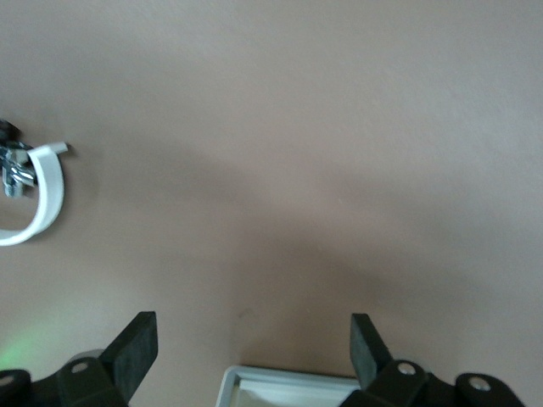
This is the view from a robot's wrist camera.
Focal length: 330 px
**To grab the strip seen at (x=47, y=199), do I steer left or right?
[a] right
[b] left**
[b] left

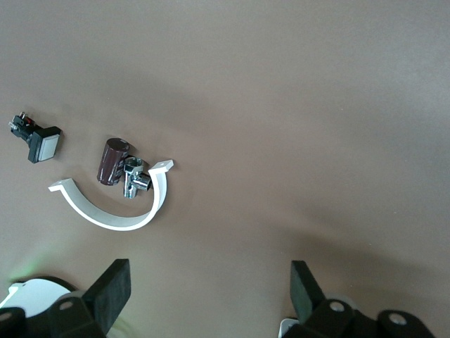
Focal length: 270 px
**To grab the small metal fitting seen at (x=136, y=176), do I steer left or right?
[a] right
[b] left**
[b] left

